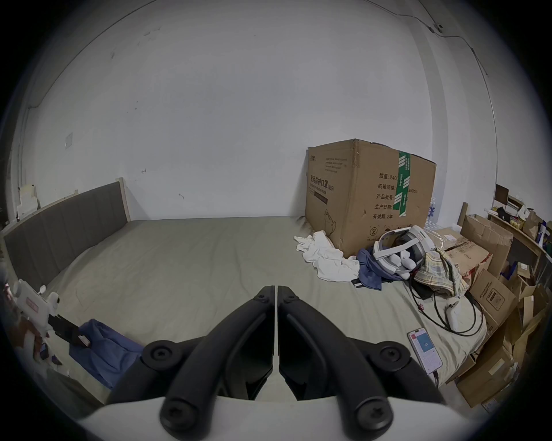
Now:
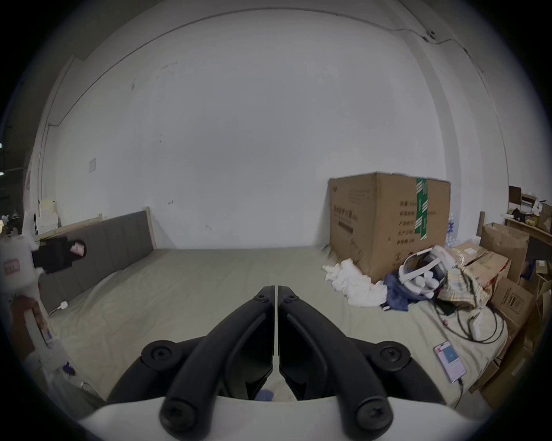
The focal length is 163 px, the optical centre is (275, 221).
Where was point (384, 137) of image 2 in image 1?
[370, 112]
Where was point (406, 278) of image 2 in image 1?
[381, 255]
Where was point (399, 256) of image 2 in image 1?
[375, 231]
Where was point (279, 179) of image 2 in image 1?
[254, 146]
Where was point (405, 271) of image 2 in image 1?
[380, 248]
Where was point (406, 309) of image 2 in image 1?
[380, 288]
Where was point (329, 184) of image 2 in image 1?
[307, 153]
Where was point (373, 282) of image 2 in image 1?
[346, 256]
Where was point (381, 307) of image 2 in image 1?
[353, 283]
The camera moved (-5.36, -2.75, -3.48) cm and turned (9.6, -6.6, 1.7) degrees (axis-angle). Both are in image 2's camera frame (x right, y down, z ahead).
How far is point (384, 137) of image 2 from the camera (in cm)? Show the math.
Match in image 1: (370, 112)
Lens distortion: too large to triangulate
Estimated depth ~ 105.2 cm
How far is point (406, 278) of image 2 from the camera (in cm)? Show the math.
Match in image 1: (381, 255)
Lens distortion: too large to triangulate
Estimated depth ~ 47.4 cm
